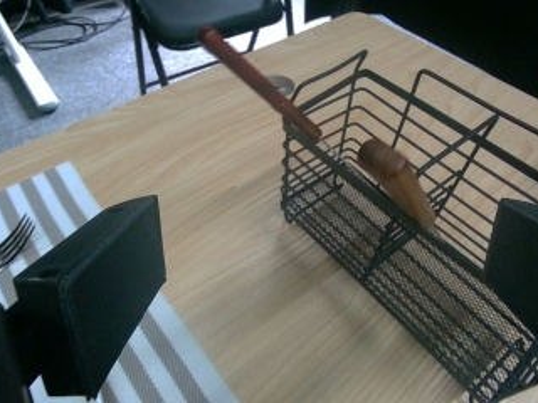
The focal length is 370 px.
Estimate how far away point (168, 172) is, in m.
0.365
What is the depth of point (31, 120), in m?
1.307
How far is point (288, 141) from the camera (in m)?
0.251
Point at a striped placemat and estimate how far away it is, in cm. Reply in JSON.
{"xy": [163, 371], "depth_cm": 25.0}
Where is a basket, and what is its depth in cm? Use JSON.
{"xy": [474, 323], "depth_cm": 27.7}
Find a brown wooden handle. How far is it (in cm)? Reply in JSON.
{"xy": [210, 37], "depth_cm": 17.8}
